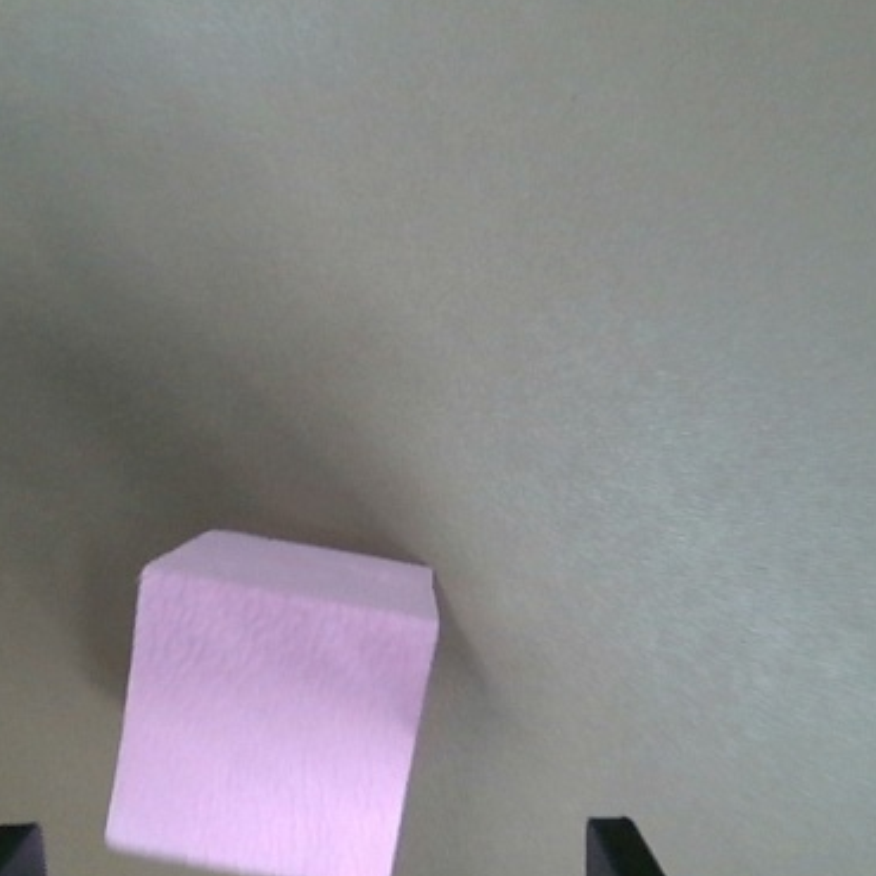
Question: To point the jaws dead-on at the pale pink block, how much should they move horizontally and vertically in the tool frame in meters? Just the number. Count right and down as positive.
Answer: [-0.008, -0.025]

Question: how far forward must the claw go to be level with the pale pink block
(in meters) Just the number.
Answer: 0.020

